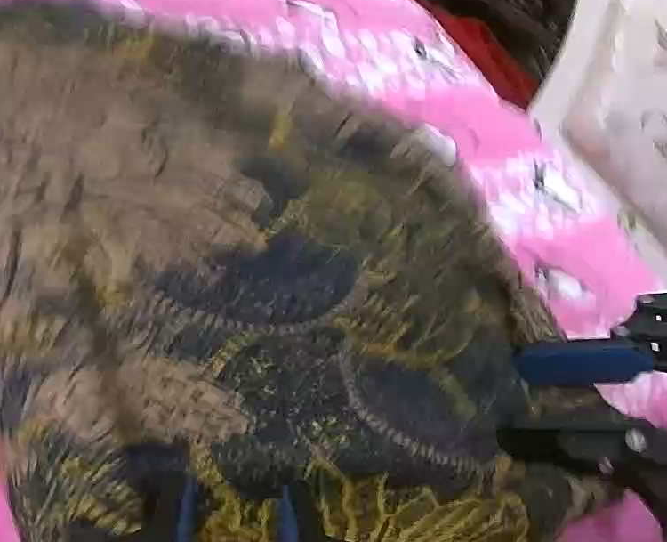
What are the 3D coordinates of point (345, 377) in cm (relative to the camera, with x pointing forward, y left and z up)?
(15.0, -0.4, -2.9)

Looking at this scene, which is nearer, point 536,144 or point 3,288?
point 3,288

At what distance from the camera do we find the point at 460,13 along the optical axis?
110.6 centimetres

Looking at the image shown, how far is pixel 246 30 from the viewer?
0.33 meters

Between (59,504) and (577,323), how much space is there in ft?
0.90

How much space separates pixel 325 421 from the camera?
138 millimetres

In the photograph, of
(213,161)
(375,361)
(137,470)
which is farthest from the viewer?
(213,161)

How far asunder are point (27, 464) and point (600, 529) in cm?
20.1

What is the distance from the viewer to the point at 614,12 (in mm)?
569

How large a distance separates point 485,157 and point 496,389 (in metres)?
0.23

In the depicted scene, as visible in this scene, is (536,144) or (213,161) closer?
(213,161)

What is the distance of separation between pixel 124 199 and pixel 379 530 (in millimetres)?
119

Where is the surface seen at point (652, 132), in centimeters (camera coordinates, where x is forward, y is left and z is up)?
(58.5, -39.9, 18.6)

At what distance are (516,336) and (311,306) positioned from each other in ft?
0.25

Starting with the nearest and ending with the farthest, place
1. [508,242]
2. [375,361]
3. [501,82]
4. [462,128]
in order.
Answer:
[375,361]
[508,242]
[462,128]
[501,82]

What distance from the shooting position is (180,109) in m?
0.20

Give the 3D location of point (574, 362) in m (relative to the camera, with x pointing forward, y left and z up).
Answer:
(0.161, -0.078, -0.026)

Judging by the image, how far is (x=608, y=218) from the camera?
40.2cm

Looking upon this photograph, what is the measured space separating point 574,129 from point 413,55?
0.35 meters

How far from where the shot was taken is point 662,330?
15.8cm

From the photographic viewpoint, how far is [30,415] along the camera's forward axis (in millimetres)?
106

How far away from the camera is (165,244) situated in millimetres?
152

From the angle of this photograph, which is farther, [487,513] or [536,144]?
[536,144]
